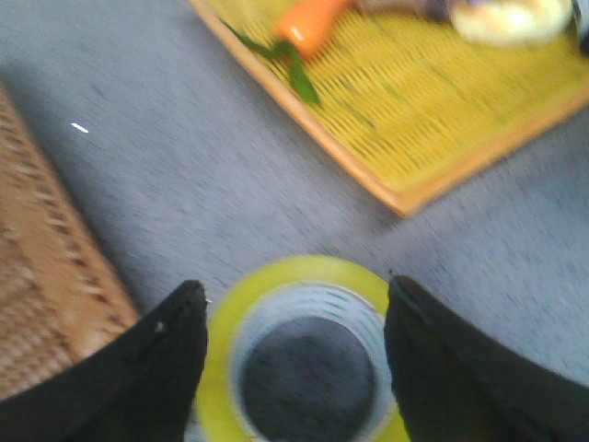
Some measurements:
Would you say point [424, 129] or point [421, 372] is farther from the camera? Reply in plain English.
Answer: Of point [424, 129] and point [421, 372], the more remote from the camera is point [424, 129].
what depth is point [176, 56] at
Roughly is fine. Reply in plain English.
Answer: Looking through the camera, point [176, 56] is about 398 millimetres away.
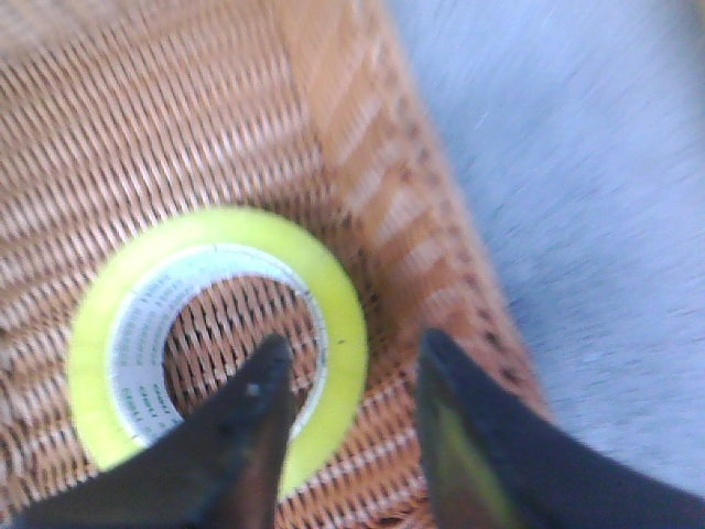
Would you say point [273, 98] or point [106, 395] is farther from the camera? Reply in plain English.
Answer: Of point [273, 98] and point [106, 395], the more remote from the camera is point [273, 98].
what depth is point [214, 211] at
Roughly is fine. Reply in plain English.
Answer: Looking through the camera, point [214, 211] is about 213 millimetres away.
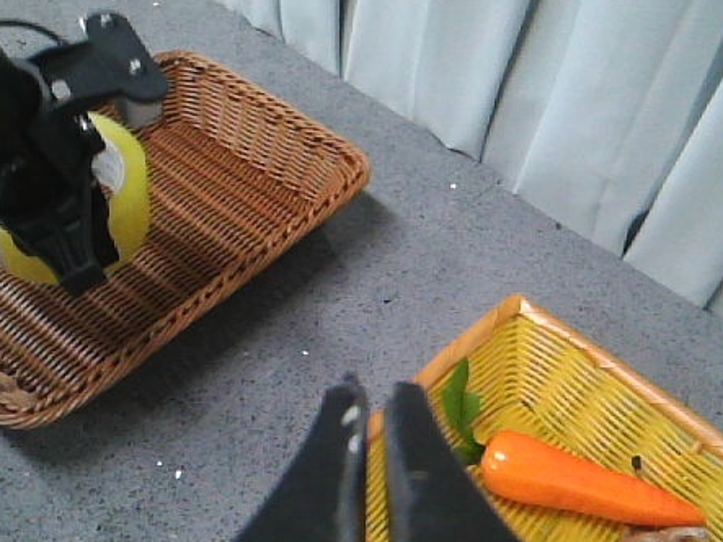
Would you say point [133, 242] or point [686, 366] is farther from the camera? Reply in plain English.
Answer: Of point [133, 242] and point [686, 366], the more remote from the camera is point [686, 366].
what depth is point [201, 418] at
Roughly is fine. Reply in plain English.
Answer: Looking through the camera, point [201, 418] is about 546 millimetres away.
